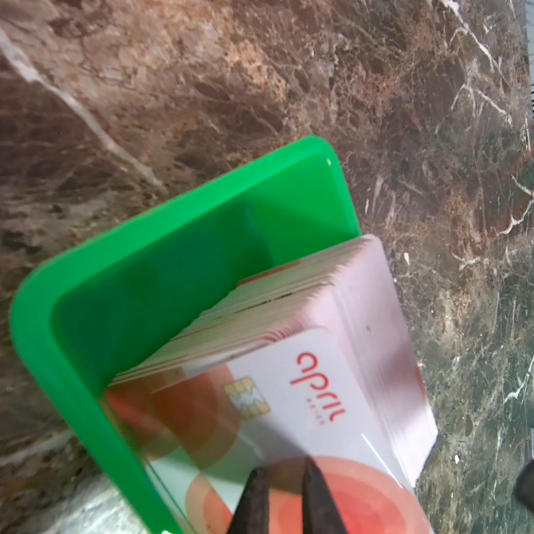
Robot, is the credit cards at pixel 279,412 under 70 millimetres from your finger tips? Yes.
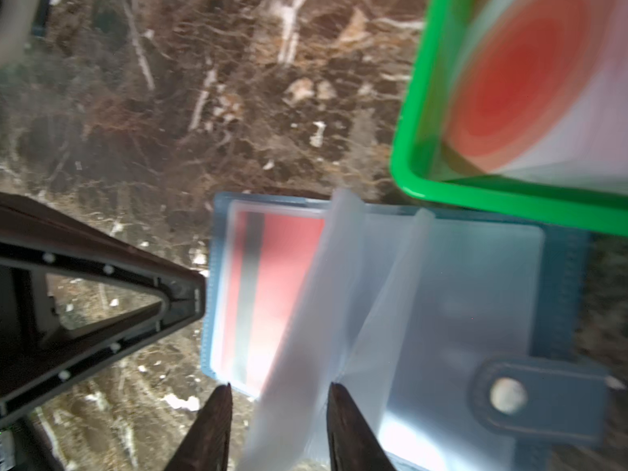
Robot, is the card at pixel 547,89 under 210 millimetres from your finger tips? Yes.
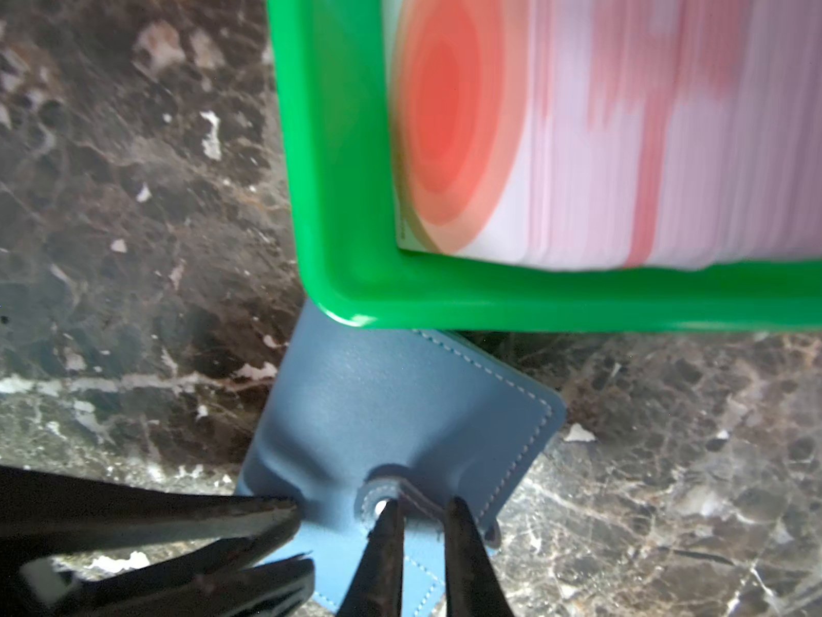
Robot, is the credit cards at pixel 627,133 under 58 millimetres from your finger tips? No.
